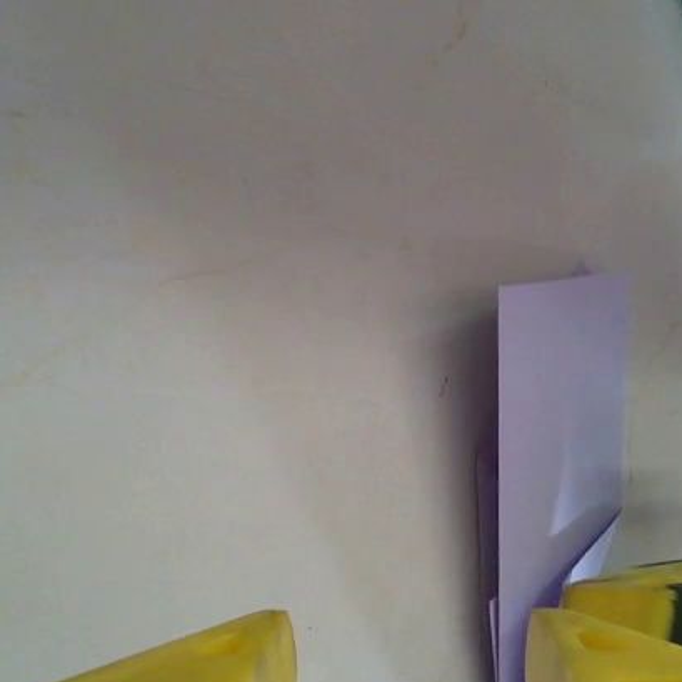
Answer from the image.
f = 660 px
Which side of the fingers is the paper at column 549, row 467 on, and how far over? Right: 0.050 m
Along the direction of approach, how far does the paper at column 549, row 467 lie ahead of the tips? 0.126 m
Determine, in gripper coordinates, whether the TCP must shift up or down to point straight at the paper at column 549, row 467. Down
